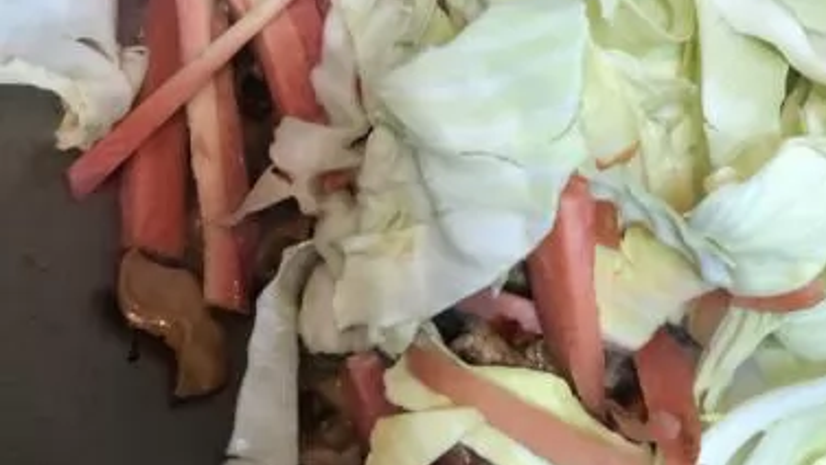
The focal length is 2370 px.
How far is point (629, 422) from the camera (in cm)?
42.3
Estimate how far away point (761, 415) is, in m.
0.412
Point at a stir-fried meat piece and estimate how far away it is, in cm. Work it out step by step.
Position in the image: (174, 321)
Edges: (128, 253), (220, 387)
Apparent size = √((220 − 128)² + (387 − 253)²) = 163 px
Physical size ≈ 3.0 cm
Distance from the camera = focal length × physical size / apparent size = 2370 × 3.0 / 163 = 43.6 cm
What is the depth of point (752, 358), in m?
0.427
